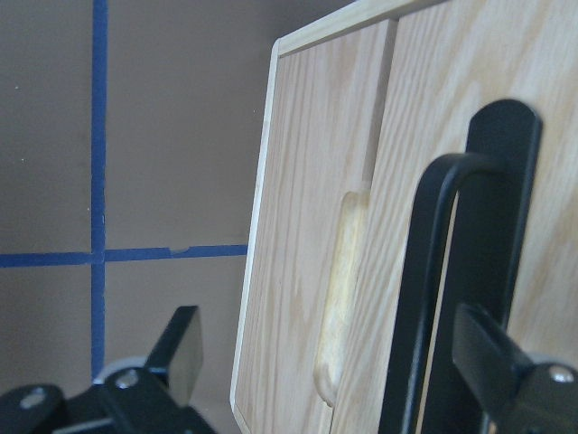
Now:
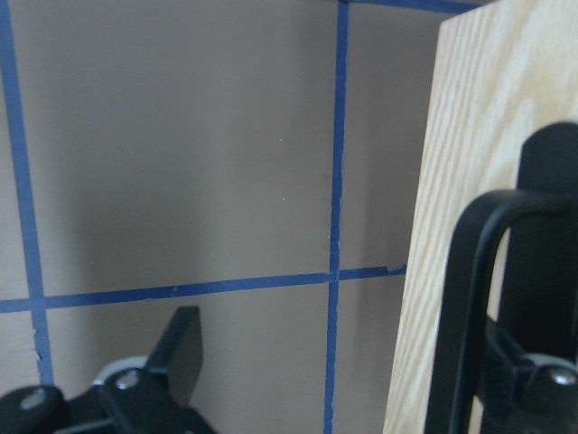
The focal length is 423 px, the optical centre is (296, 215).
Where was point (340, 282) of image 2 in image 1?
[106, 264]
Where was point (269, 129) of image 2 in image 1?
out of view
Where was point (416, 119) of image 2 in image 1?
[201, 82]
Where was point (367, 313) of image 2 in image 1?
[144, 301]
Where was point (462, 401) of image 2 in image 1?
moved
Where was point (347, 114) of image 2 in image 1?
[109, 65]
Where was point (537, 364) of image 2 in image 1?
on the gripper
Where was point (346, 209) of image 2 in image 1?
[112, 178]
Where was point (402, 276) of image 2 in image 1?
[192, 258]
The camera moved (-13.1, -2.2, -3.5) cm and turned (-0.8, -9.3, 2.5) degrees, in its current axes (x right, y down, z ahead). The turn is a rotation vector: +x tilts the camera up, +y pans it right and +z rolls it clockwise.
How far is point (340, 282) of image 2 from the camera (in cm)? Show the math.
In image 1: (106, 264)
Lens distortion: small
Corrected for the turn = (106, 264) rotated by (0.8, 9.3, -2.5) degrees = (186, 262)
Disparity in x = 186 - 340 = -154 px
Pixels from centre = 186 - 296 = -110 px
Depth = (focal length × move right - pixels from centre × move ahead) / disparity = (423 × (-13.1) - (-110) × (-3.5)) / (-154) = (-5541.3 - 385) / (-154) = -5926.3 / (-154) = 38.5 cm
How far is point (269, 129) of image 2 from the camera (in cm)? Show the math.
In image 1: out of view, so can't triangulate
Depth by eye ≈ 33.8 cm
